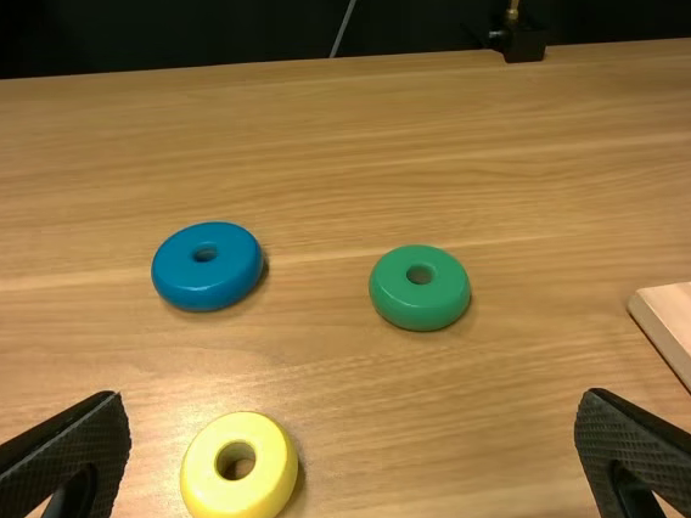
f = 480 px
A string stretched from point (443,477) to point (301,483) would measure 2.4 inches.
The range from the camera to point (612,358) is 9.8 inches.
The Euclidean distance from point (101,89) to point (684,302) measures 22.2 inches.
From point (320,296) to point (612,358) it is 6.4 inches.
By my estimate, point (301,483) is 8.1 inches from the camera.
Point (320,296) appears at a camera distance of 11.3 inches.
The offset in depth of point (684,302) relative to point (443,477) is 1.8 inches.
Point (101,89) has a depth from the camera of 20.5 inches.
